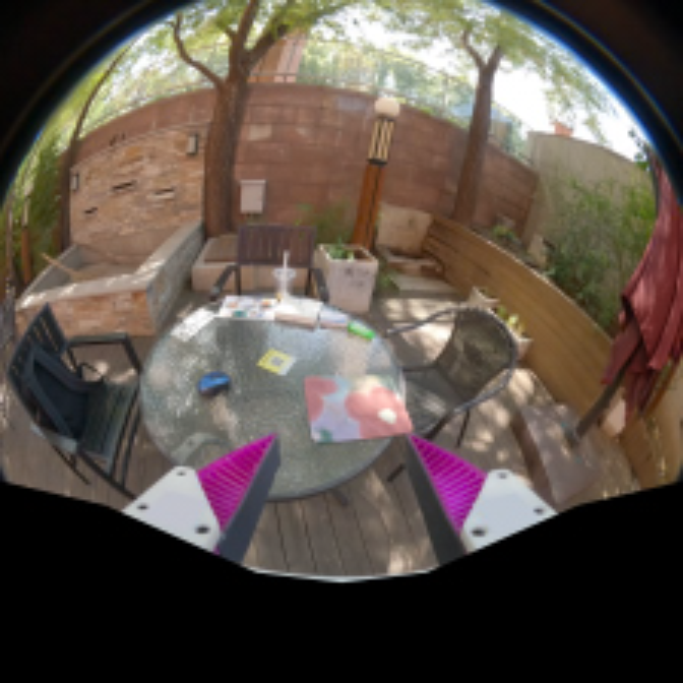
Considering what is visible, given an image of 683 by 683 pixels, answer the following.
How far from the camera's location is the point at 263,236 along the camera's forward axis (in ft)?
4.791

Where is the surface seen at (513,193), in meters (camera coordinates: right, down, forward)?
(3.240, -2.773, 3.634)

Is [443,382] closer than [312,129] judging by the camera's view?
Yes

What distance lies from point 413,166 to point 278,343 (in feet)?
12.231

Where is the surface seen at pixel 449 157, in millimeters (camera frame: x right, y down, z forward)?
(1679, -2860, 3153)

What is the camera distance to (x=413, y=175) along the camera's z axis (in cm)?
331.1

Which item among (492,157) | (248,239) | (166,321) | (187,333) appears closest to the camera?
(187,333)

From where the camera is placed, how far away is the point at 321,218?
10.819ft

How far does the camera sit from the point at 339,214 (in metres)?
3.332

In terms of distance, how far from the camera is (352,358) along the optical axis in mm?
824

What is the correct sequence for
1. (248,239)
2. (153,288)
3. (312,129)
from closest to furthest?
(248,239)
(153,288)
(312,129)

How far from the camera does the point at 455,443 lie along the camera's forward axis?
144.4cm

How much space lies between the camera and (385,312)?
8.376 feet

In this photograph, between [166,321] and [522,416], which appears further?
[166,321]

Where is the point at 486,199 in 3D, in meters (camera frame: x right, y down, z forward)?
(2.529, -2.469, 3.676)

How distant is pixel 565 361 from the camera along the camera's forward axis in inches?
68.83

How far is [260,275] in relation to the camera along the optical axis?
248.8cm

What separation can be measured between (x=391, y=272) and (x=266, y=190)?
80.10 inches

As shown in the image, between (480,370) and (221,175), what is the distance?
332.8cm

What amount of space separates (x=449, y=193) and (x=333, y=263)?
2938 mm

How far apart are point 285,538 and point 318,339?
88.5cm

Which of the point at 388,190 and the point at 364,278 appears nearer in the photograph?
the point at 364,278

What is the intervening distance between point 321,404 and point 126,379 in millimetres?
1634
